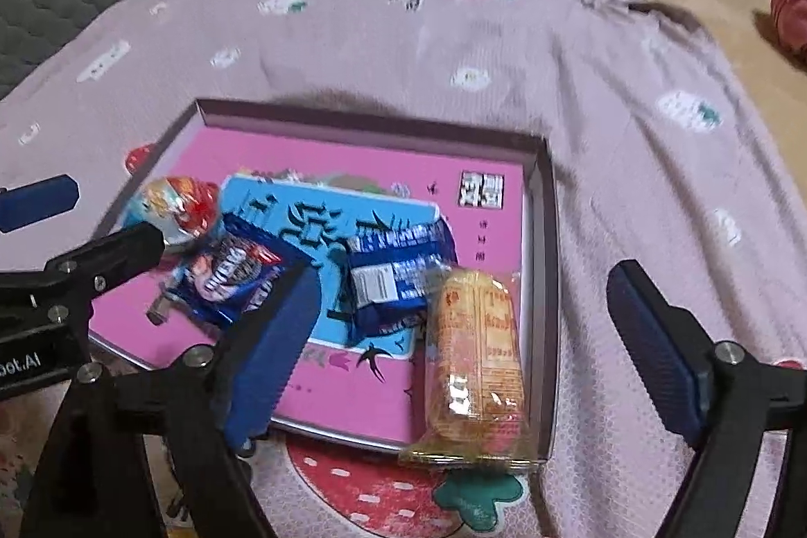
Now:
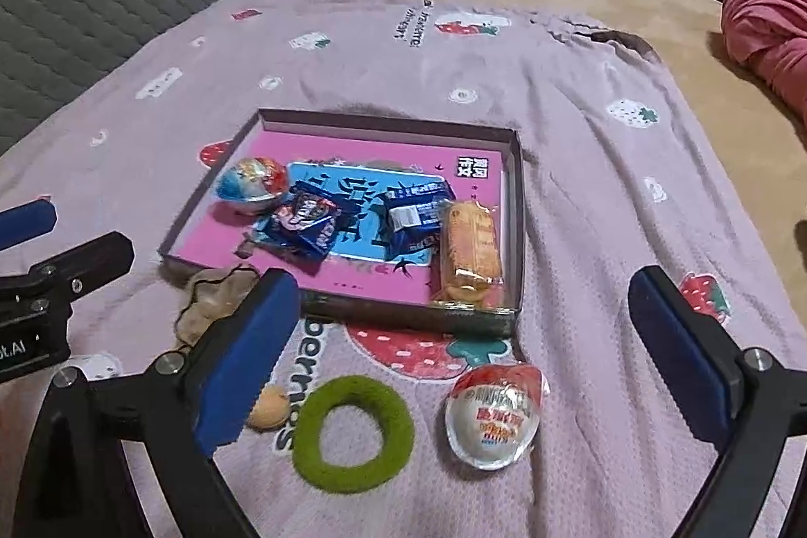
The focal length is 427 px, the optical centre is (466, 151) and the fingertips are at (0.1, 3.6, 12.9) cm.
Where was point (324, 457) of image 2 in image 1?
out of view
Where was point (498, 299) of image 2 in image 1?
[513, 439]
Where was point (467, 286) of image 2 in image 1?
[467, 430]
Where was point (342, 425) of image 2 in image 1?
out of view
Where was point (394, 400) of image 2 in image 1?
out of view
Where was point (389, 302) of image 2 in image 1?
[350, 433]
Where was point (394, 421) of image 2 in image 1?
out of view
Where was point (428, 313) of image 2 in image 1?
[407, 455]
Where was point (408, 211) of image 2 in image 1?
[380, 276]
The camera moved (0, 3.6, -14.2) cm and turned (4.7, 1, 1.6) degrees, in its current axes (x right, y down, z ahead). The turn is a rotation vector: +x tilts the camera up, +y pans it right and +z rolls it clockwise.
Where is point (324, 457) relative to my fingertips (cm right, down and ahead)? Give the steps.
In image 1: out of view, so can't triangulate
Depth by eye ≈ 20.1 cm
Right of the camera ≈ -8.7 cm
Down from the camera ≈ 18.7 cm
Offset = (right, down, depth) - fingertips = (-8.7, 18.7, 20.1) - (0.1, 3.6, 12.9) = (-8.8, 15.1, 7.2) cm
If I closed now, would that point be between the fingertips? no
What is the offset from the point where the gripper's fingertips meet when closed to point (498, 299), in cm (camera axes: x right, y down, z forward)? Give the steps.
In image 1: (513, 439)
Lens distortion: too large to triangulate
Depth by eye ≈ 28.4 cm
Right of the camera ≈ 2.2 cm
Down from the camera ≈ 10.3 cm
Offset = (right, down, depth) - fingertips = (2.2, 10.3, 28.4) - (0.1, 3.6, 12.9) = (2.1, 6.7, 15.5) cm
If I closed now, would that point be between the fingertips? no
